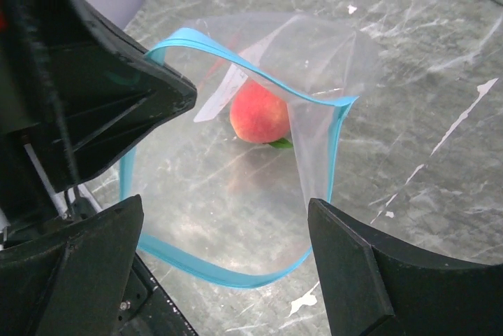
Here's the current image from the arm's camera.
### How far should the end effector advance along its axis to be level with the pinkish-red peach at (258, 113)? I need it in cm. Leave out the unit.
16.7

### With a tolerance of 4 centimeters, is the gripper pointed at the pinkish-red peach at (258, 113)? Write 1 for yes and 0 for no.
0

